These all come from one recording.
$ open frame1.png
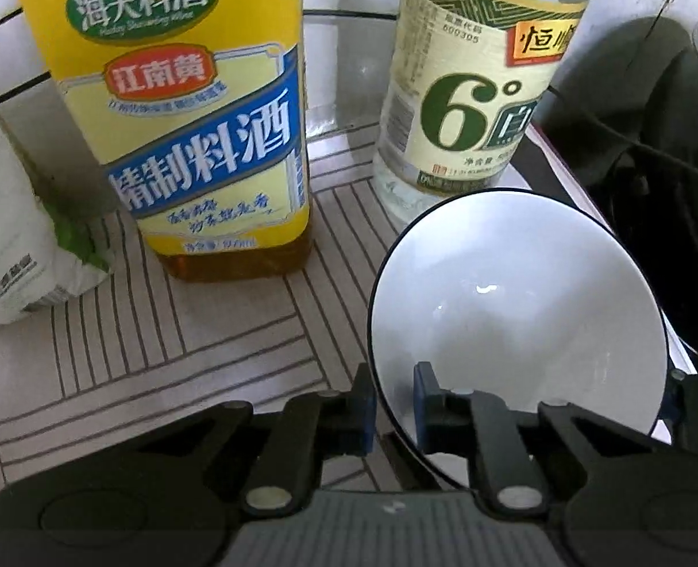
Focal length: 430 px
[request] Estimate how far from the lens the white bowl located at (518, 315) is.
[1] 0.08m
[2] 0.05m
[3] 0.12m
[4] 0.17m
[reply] [4]
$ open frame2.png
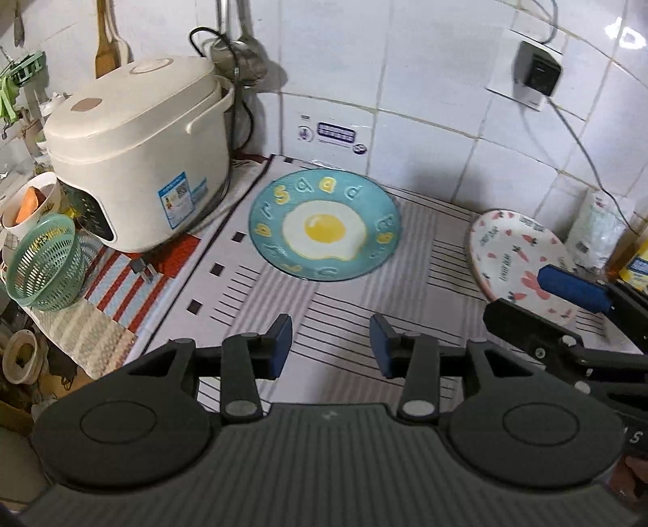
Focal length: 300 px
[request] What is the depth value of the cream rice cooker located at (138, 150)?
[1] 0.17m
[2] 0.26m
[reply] [2]
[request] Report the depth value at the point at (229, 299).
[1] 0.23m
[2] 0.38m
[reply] [2]
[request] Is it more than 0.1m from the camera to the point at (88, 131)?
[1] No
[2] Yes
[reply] [2]
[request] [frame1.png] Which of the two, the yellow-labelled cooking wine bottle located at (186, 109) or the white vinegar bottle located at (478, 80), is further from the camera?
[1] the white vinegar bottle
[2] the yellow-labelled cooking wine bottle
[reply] [1]
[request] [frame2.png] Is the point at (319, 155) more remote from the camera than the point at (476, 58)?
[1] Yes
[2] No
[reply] [1]
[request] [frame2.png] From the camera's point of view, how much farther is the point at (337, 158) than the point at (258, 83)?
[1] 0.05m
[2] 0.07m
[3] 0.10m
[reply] [2]
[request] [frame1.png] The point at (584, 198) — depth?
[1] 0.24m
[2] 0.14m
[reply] [1]
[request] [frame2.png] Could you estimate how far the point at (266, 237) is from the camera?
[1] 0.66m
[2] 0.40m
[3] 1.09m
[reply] [2]
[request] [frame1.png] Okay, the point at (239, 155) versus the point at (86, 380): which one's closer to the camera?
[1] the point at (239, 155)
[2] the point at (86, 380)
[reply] [1]
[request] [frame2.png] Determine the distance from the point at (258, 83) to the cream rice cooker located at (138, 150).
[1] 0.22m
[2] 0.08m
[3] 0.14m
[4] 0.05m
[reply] [1]
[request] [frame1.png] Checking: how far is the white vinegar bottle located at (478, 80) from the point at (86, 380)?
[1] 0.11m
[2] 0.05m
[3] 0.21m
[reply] [3]
